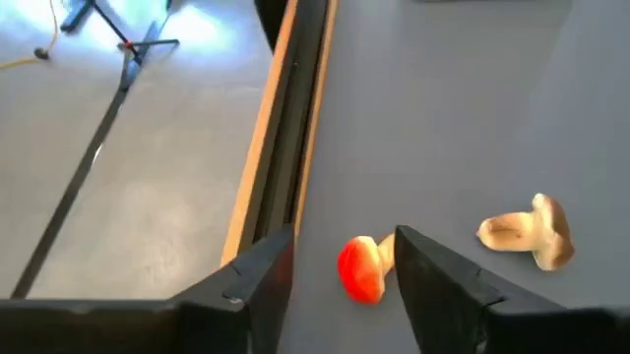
Do you see a red mushroom anywhere? -> Yes
